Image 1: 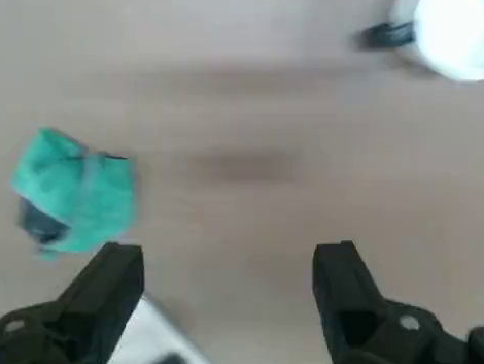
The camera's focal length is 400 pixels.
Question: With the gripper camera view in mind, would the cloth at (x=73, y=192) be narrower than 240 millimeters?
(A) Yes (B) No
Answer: (A) Yes

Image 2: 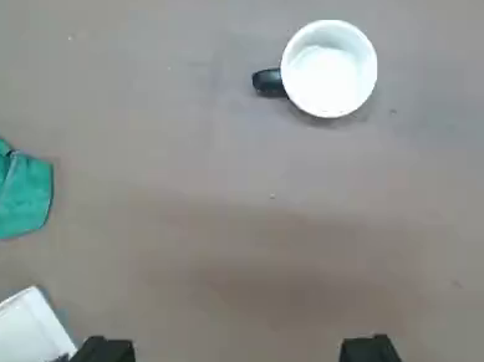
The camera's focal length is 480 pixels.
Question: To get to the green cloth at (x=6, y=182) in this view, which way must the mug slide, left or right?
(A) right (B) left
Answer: (B) left

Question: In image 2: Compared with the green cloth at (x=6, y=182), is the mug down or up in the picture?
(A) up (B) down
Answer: (A) up

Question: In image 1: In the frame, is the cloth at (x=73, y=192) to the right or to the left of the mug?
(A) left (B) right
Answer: (A) left

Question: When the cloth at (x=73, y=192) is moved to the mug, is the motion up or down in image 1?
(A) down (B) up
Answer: (B) up

